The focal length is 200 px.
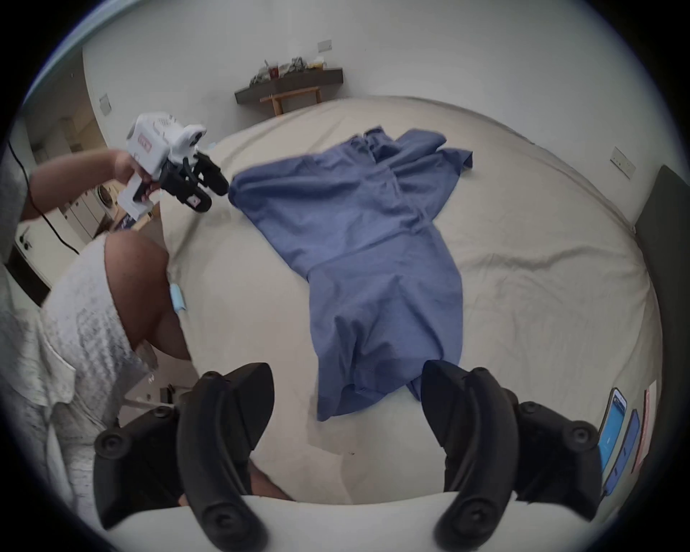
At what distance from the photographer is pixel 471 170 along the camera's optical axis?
351 mm

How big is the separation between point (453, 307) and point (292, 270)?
0.600ft

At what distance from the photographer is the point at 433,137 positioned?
35.0cm

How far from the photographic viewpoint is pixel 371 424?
0.459ft

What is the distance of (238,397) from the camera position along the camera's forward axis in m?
0.066

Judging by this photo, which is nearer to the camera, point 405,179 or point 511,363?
point 511,363

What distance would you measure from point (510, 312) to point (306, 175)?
0.347 metres

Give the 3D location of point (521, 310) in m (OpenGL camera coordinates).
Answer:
(0.205, -0.039, -0.176)

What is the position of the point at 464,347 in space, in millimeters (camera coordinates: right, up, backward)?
(115, -68, -167)

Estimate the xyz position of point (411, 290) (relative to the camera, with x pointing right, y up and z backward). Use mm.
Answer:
(64, -14, -188)

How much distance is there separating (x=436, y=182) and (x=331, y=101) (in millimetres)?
1134

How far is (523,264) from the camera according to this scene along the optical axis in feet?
0.685

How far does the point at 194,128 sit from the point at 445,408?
1.455 feet

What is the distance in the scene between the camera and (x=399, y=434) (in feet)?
0.434

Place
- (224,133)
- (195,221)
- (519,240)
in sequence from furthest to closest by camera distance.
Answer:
(224,133), (195,221), (519,240)

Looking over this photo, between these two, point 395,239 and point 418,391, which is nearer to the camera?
point 418,391

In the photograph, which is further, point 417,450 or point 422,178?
point 422,178

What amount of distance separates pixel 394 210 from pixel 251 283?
0.214 m

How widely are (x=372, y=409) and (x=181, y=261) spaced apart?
344 mm

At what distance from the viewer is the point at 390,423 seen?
0.456ft

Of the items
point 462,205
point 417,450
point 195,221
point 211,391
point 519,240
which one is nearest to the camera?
point 211,391

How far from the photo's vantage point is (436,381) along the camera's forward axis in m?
0.086

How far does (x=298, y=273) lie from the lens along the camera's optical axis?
0.232 metres
